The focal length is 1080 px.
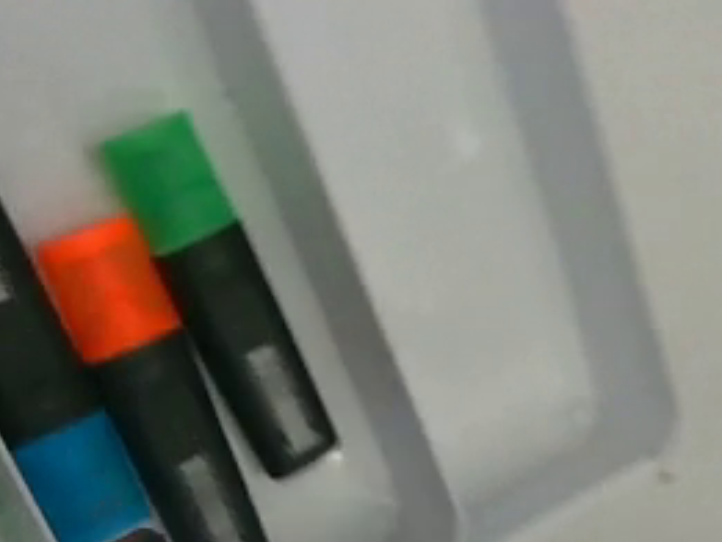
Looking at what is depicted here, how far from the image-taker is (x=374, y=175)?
348 mm

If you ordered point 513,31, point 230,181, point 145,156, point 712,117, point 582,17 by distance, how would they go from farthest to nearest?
point 712,117
point 582,17
point 513,31
point 230,181
point 145,156

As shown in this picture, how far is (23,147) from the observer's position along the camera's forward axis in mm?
303

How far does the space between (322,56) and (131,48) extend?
0.186ft

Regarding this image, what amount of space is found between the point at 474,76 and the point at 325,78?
2.11 inches

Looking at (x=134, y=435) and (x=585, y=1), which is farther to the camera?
(x=585, y=1)

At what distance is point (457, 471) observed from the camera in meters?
0.355

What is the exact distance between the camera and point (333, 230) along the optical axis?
12.20 inches

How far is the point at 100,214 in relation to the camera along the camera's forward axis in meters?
0.310

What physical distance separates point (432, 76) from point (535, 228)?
6.1cm

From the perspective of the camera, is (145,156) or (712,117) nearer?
(145,156)

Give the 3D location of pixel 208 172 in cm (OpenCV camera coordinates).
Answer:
(-4.0, -2.6, 31.1)

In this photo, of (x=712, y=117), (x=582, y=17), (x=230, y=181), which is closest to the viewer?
(x=230, y=181)

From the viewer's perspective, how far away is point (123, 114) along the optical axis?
12.39 inches

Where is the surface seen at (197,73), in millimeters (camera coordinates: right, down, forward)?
(-45, -55, 324)

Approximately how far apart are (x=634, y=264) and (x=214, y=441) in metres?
0.144

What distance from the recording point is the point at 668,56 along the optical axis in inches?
16.13

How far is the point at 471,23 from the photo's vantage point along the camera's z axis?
36.5 centimetres

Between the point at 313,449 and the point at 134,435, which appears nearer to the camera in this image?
the point at 134,435

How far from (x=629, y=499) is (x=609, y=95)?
150 mm

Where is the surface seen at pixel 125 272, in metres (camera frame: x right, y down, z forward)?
(-0.061, 0.001, 0.298)

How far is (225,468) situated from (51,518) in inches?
1.89

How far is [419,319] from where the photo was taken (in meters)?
0.352
